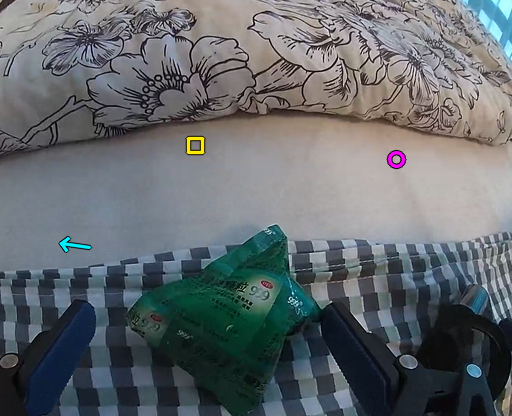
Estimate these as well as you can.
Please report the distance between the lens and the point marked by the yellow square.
Approximately 185 mm.

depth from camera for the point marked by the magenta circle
About 217 mm.

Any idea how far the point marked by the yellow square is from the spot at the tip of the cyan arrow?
My estimate is 108 mm.

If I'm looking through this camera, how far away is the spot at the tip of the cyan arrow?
Approximately 128 mm.

